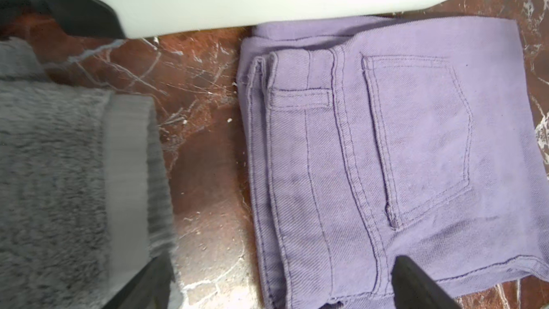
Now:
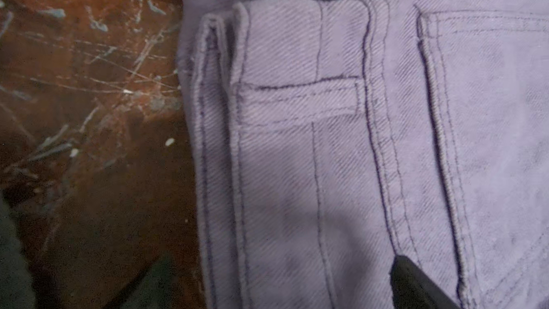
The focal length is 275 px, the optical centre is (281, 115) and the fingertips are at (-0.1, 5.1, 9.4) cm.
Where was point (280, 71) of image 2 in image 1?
[290, 83]
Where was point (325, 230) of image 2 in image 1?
[311, 166]
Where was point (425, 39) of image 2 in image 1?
[366, 70]
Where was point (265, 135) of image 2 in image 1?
[282, 113]
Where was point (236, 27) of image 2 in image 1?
[271, 62]
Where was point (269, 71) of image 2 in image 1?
[285, 82]
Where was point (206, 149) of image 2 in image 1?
[252, 120]
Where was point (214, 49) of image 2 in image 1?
[259, 72]
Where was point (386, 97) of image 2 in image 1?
[344, 100]
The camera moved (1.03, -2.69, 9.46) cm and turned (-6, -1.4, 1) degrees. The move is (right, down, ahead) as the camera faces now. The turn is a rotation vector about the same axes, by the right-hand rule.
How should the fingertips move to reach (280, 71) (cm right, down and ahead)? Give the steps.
In image 1: (290, 83)
Lens distortion: small
Without the rotation = (290, 83) rotated by (6, 1.4, -1) degrees = (296, 53)
Shift in y = 53 − 71 = -18 px
Pixels from centre = 53 − 115 = -62 px
Depth = (focal length × move down − pixels from centre × move ahead) / shift = (275 × (-2.69) − (-62) × 9.46) / (-18) = (-739.75 − (-586.52)) / (-18) = -153.23 / (-18) = 8.5 cm
Right of the camera = (x − centre x) × depth / focal length = (280 − 281) × 8.5 / 275 = 0.0 cm
Down from the camera = (y − centre y) × depth / focal length = (71 − 115) × 8.5 / 275 = -1.4 cm
From the fingertips = (right, down, depth) − fingertips = (0.0, -1.4, 8.5) − (-0.1, 5.1, 9.4) = (0.1, -6.5, -0.9) cm
Would closing now pinch that exact spot? no
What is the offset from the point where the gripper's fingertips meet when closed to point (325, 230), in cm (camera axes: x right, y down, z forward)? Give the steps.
In image 1: (311, 166)
Lens distortion: small
Without the rotation = (311, 166) rotated by (6, 1.4, -1) degrees = (318, 136)
Shift in y = 136 − 230 = -94 px
Pixels from centre = 136 − 115 = 21 px
Depth = (focal length × move down − pixels from centre × move ahead) / shift = (275 × (-2.69) − 21 × 9.46) / (-94) = (-739.75 − 198.66) / (-94) = -938.41 / (-94) = 10.0 cm
Right of the camera ≈ 1.6 cm
Down from the camera ≈ 3.9 cm
From the fingertips = (right, down, depth) − fingertips = (1.6, 3.9, 10.0) − (-0.1, 5.1, 9.4) = (1.7, -1.2, 0.6) cm
Would closing now pinch that exact spot? maybe
